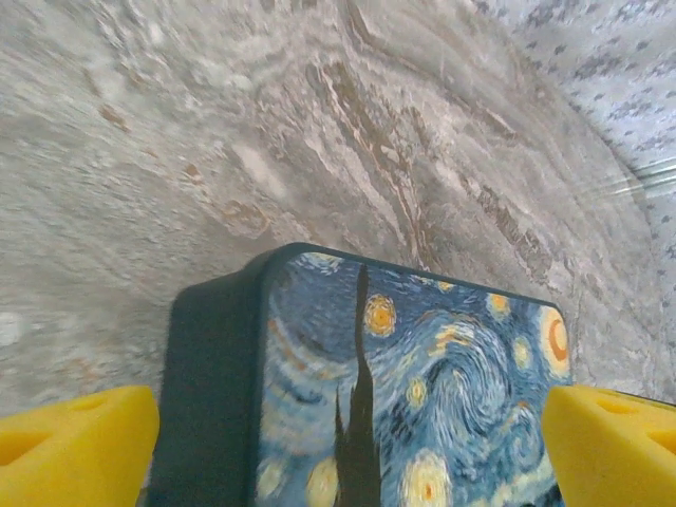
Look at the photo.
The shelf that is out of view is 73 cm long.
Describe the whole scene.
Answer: A dark, rounded case printed with a swirling blue night sky, yellow stars and a dark cypress tree rests on a grey-brown marbled surface. Yellow gripper fingers show at the bottom left and right corners. A pale, patterned surface is visible at the upper right.
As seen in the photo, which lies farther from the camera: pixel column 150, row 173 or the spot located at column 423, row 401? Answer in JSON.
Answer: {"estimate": "pixel column 150, row 173"}
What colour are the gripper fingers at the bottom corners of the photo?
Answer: Yellow
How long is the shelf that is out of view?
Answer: The shelf is 73 cm long.
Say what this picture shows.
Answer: A dark-edged case decorated with a swirling Starry Night painting sits on a marbled surface between two yellow gripper fingers.
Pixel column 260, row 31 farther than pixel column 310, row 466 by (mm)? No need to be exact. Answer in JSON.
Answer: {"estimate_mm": 114}
